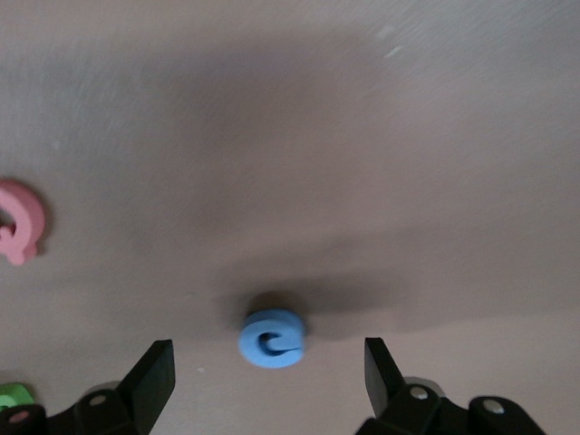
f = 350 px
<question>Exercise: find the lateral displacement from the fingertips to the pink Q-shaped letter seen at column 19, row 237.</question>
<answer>10.9 cm to the left.</answer>
